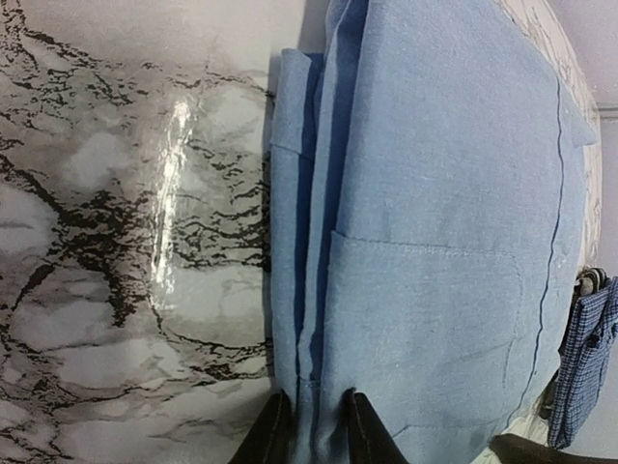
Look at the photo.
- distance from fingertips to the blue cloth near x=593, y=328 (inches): 15.9
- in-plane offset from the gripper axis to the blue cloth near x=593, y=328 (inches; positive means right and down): (13.6, 5.4)
